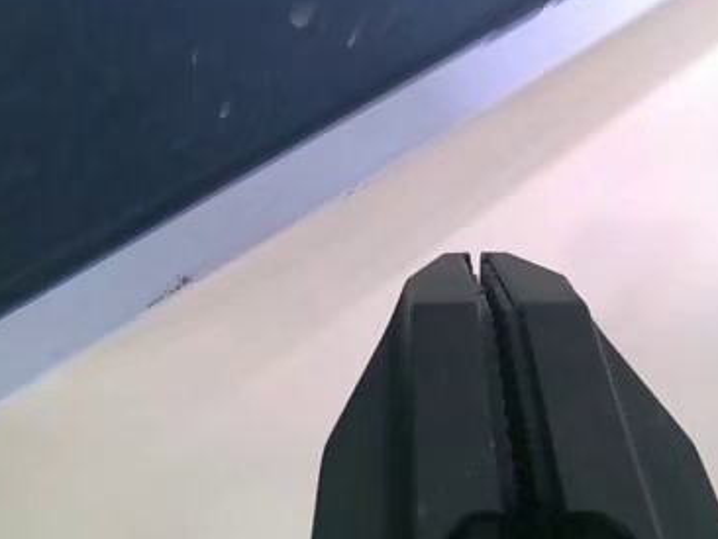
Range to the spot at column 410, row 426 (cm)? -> That's 6.4 cm.
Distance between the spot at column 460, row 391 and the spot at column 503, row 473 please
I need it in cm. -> My estimate is 0.8 cm.
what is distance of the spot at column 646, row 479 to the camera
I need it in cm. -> The camera is 6.4 cm from the spot at column 646, row 479.
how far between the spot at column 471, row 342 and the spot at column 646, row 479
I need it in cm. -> Estimated: 1.9 cm.
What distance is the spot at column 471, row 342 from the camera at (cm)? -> Roughly 7.3 cm.
